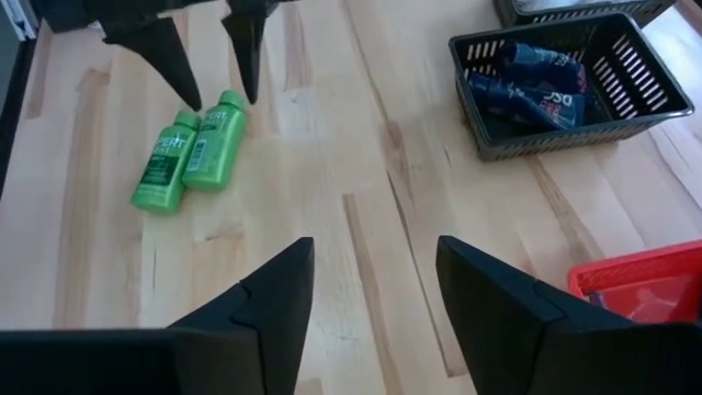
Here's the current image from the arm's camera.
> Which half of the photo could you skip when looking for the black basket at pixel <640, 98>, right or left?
Left
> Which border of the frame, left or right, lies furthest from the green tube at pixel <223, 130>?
Right
